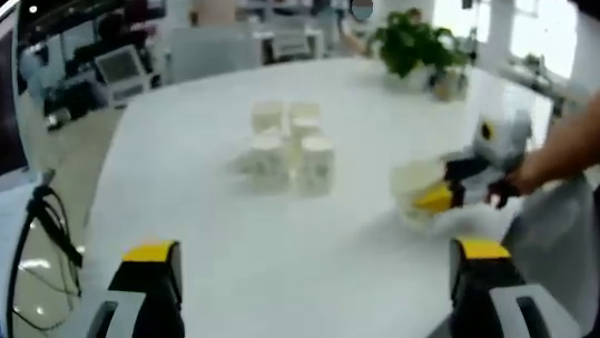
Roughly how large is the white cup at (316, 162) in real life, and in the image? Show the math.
Actual span ≈ 9.4 cm
Endpoints: (316, 135), (316, 193)
Span in pixels = 193 - 135 = 58 px
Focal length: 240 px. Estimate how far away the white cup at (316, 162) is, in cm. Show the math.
Depth = focal length × actual span / span in pixels = 240 × 9.4 / 58 = 38.9 cm
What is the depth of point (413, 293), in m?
0.223
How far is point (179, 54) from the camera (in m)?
0.968
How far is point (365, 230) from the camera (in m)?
0.318
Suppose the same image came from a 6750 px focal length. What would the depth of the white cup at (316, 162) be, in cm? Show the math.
Depth = focal length × actual span / span in pixels = 6750 × 9.4 / 58 = 1094.0 cm
